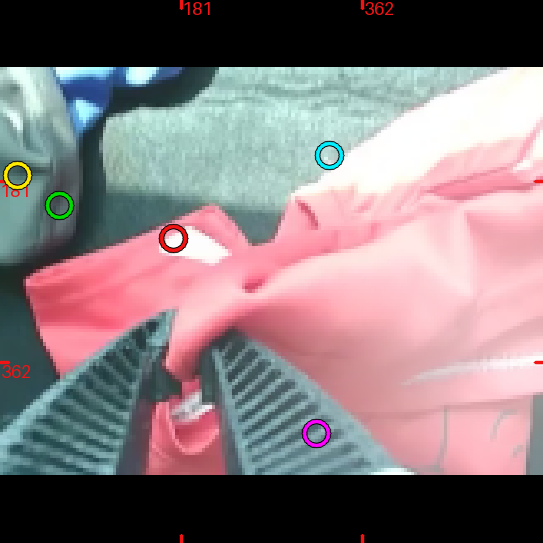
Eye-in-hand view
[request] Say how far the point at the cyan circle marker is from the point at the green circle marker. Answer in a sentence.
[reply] Measured point to point, the point at the cyan circle marker and the point at the green circle marker are 12.7 centimetres apart.
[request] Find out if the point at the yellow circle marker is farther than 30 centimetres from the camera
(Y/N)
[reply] N
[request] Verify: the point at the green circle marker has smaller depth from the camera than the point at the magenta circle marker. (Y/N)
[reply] N
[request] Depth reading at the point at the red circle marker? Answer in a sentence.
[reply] Seen from the camera, the point at the red circle marker lies at a depth of 26.1 centimetres.
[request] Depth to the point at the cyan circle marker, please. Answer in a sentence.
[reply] From the look of it, the point at the cyan circle marker is 27.2 centimetres from the camera.
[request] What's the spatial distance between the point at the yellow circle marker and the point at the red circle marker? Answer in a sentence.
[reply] Measured point to point, the point at the yellow circle marker and the point at the red circle marker are 7.4 centimetres apart.
